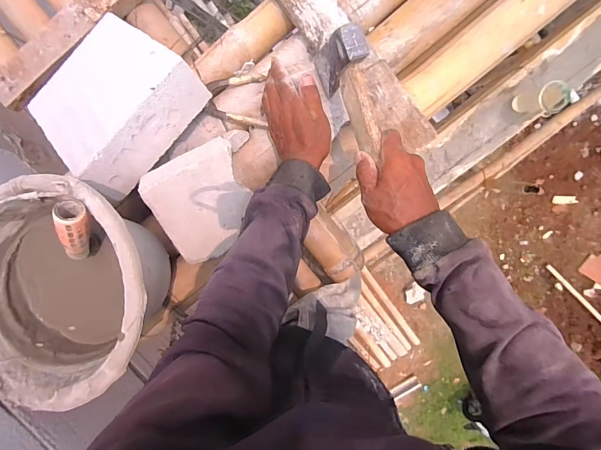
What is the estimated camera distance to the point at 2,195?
1.182 feet

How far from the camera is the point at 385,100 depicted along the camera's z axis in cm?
48.3

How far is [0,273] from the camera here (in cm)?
41.5

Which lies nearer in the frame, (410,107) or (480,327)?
(480,327)

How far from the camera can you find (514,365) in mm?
313

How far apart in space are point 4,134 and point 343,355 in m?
0.836

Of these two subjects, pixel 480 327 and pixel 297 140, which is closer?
pixel 480 327

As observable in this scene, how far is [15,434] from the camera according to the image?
1.227 ft

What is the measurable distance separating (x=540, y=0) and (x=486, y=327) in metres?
0.479

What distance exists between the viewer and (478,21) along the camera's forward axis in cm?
52.3

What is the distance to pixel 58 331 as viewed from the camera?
440mm

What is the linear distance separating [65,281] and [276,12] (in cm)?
49.1

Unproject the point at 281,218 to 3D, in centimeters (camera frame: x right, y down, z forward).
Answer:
(-2.4, -0.8, 40.5)

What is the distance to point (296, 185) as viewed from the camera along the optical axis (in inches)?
16.77

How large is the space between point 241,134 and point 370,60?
0.670ft

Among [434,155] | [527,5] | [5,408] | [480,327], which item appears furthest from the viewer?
[434,155]

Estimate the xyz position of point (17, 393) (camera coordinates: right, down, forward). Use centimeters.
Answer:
(-31.8, 19.0, 36.3)

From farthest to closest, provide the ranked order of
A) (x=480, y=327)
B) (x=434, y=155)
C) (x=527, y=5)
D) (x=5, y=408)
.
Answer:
(x=434, y=155) > (x=527, y=5) > (x=5, y=408) > (x=480, y=327)

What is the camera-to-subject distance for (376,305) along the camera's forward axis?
7.767ft

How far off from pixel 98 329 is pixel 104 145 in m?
0.258

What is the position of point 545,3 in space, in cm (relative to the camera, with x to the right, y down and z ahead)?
(33.9, -31.1, 51.7)

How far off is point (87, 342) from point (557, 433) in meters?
0.519

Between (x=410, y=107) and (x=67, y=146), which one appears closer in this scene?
(x=67, y=146)
